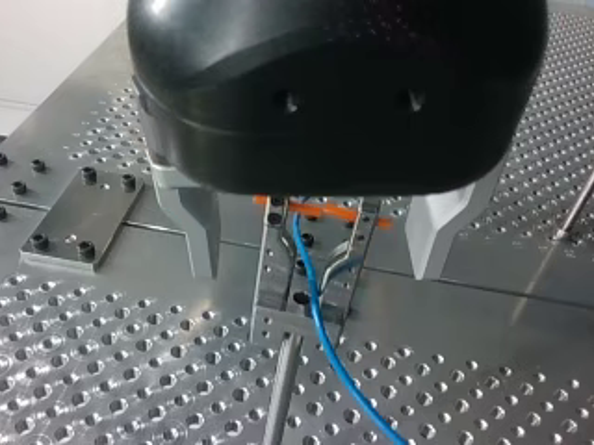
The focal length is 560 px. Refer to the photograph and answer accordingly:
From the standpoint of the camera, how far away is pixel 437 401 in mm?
315

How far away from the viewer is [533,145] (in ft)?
1.84

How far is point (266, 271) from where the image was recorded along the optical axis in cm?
18.5

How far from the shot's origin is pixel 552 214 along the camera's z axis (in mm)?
474

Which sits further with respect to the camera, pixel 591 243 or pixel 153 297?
pixel 591 243

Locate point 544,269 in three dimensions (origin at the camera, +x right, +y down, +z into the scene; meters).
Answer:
(0.179, 0.035, 0.417)

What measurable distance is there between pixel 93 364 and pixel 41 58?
158.6 cm

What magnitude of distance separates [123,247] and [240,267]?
0.263 feet

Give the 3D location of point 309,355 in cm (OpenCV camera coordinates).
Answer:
(0.7, 7.8, 32.8)

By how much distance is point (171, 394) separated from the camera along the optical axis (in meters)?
0.29

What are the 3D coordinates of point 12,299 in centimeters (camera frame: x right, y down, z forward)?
(-17.0, 4.6, 32.9)

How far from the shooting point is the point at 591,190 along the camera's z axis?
16.73 inches

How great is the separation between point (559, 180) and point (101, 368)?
418 mm

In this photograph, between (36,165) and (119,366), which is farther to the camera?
(36,165)

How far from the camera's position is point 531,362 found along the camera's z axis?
347 millimetres

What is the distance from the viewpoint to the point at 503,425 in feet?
1.01

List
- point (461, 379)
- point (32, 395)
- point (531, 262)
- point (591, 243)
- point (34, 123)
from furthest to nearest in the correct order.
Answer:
point (34, 123)
point (591, 243)
point (531, 262)
point (461, 379)
point (32, 395)

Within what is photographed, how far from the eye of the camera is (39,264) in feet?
1.16

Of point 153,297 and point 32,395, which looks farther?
point 153,297

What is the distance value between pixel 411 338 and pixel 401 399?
4.6 cm

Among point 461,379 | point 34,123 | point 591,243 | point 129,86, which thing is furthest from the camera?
point 129,86

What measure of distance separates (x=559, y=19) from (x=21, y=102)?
1.53 metres

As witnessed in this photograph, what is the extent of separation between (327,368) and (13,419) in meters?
0.17
